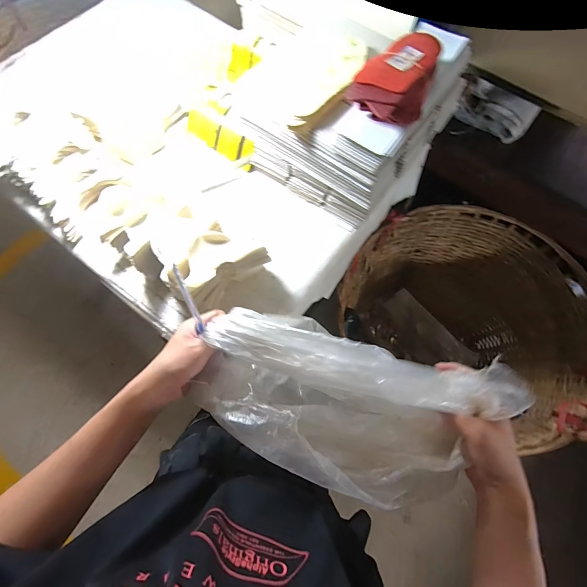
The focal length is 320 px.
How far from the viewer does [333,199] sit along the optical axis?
0.68 metres

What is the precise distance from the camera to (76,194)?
668 mm

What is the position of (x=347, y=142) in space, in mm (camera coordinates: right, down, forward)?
(91, -251, 529)

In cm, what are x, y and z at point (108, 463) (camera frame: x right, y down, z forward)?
(-20.5, 18.8, 35.3)

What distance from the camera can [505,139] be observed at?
0.89 metres

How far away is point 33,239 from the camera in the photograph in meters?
1.68

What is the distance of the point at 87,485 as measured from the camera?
1.115ft

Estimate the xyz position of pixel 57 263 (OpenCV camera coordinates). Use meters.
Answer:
(-1.168, -0.147, 1.570)

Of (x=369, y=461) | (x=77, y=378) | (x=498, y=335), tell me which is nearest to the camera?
(x=369, y=461)

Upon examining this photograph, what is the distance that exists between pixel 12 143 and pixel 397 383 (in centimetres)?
90.5

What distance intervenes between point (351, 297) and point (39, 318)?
1.48m

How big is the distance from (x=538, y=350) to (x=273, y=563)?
4.178 feet

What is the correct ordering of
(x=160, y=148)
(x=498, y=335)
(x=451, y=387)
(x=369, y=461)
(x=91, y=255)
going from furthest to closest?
(x=498, y=335)
(x=160, y=148)
(x=91, y=255)
(x=369, y=461)
(x=451, y=387)

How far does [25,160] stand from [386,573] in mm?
1711

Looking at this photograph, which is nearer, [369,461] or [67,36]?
[369,461]

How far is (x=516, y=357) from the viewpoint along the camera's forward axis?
126.1cm

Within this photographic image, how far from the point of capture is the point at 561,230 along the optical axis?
91.9 centimetres

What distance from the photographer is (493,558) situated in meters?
0.34

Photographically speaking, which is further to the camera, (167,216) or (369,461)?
(167,216)

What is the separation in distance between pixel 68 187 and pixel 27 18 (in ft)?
4.34

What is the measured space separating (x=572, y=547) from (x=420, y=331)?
104.0cm

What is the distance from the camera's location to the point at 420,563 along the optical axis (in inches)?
47.56

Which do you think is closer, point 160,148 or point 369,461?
point 369,461
